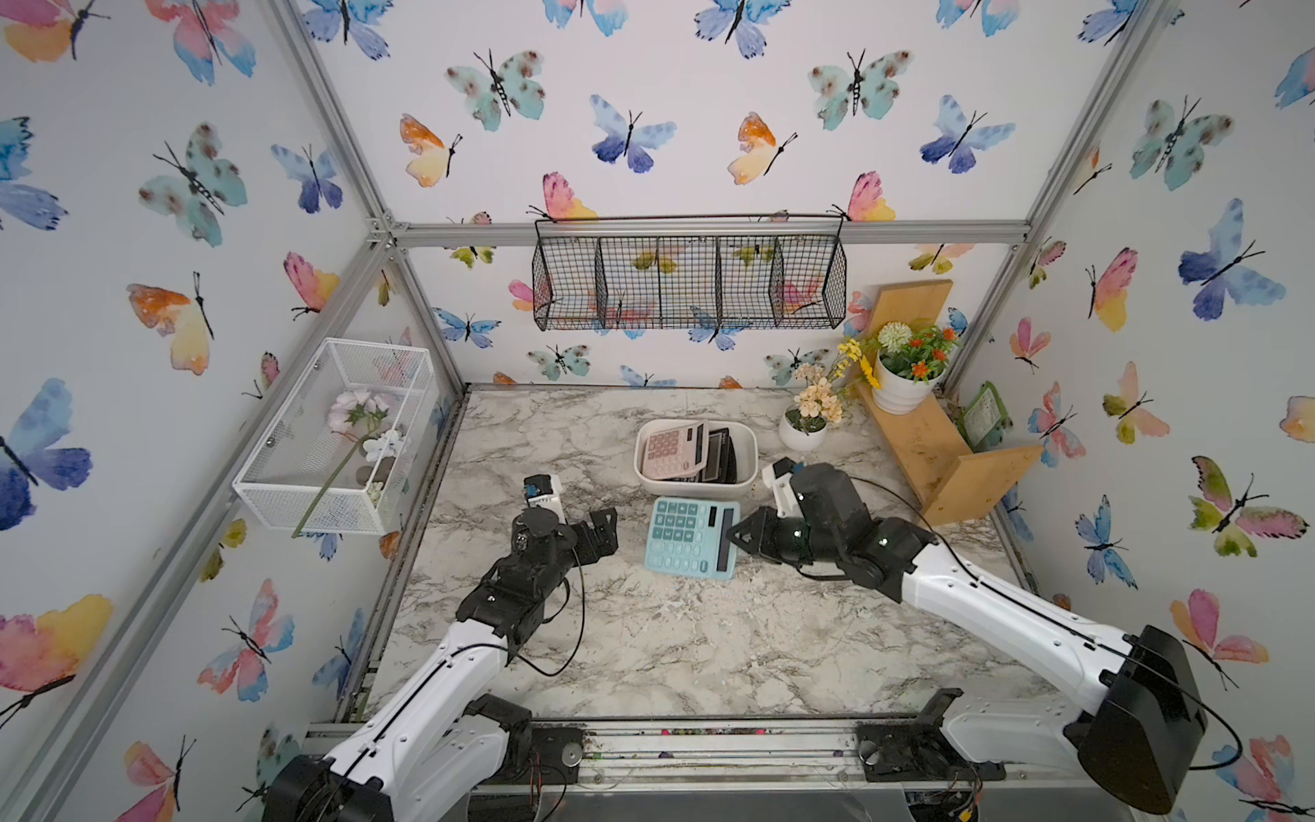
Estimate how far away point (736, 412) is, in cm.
119.1
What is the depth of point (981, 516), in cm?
100.7
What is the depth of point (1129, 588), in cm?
76.8
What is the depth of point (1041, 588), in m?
0.963
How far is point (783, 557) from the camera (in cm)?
69.5
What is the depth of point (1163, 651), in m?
0.417
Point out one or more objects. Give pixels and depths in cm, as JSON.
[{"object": "pink calculator", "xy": [677, 451], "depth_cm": 104.2}, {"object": "dark grey calculator", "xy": [721, 462], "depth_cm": 101.3}, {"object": "white pot orange flowers", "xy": [909, 361], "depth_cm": 100.5}, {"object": "green framed small board", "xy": [985, 413], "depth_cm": 112.9}, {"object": "small white pot cream flowers", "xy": [806, 424], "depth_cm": 109.0}, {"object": "wooden corner shelf", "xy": [931, 451], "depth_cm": 102.7}]
